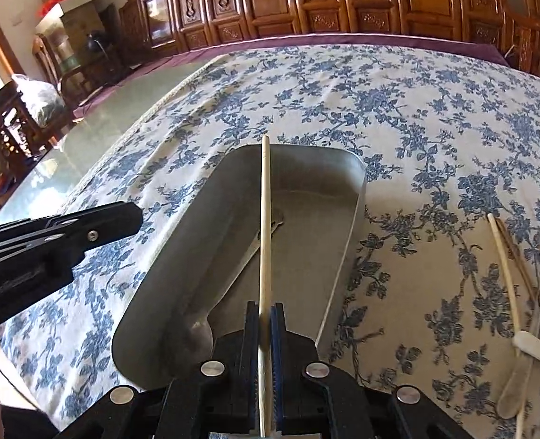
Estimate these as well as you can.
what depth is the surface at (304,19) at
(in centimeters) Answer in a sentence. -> The surface at (304,19) appears at a camera distance of 107.6 cm.
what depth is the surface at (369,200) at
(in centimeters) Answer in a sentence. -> The surface at (369,200) appears at a camera distance of 25.1 cm.
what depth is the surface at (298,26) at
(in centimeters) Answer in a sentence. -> The surface at (298,26) appears at a camera distance of 110.9 cm.
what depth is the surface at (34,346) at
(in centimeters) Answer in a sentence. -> The surface at (34,346) appears at a camera distance of 22.1 cm.
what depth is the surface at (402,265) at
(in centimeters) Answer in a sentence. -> The surface at (402,265) appears at a camera distance of 20.1 cm.
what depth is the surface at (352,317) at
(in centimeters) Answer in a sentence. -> The surface at (352,317) appears at a camera distance of 18.6 cm.
